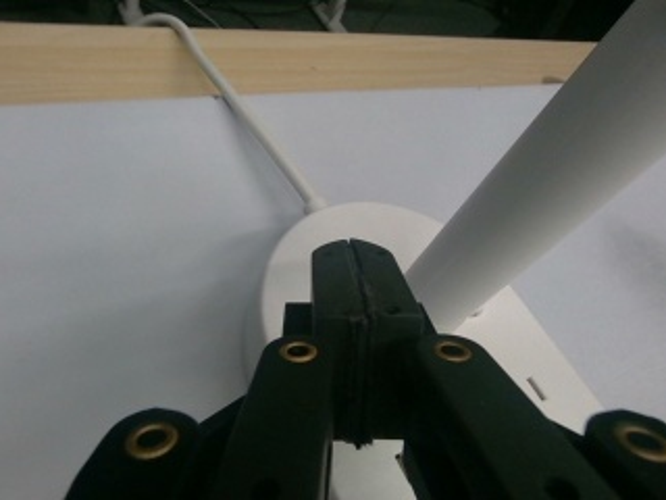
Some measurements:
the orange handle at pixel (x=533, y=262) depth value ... Not in the image.
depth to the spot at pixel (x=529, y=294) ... 22.3 cm.
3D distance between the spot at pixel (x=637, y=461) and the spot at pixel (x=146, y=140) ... 19.7 cm.
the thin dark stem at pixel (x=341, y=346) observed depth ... Not in frame.
